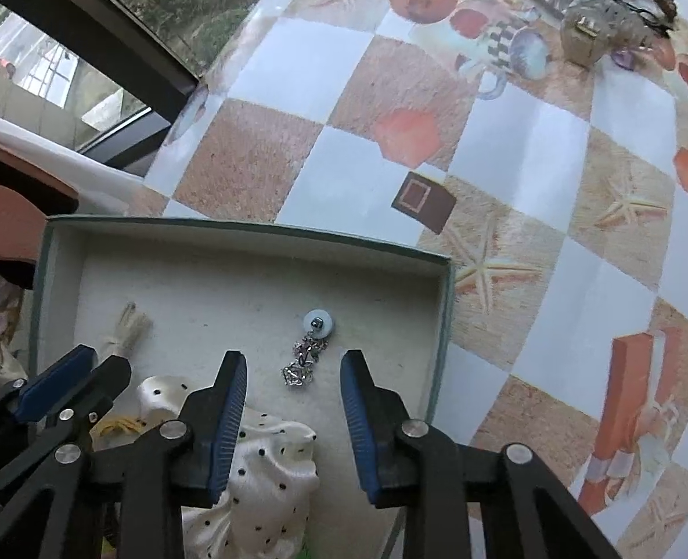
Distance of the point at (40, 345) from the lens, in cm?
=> 15 centimeters
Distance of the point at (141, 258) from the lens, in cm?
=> 17 centimeters
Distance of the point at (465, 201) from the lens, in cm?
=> 15 centimeters
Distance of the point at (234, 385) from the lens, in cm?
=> 10 centimeters
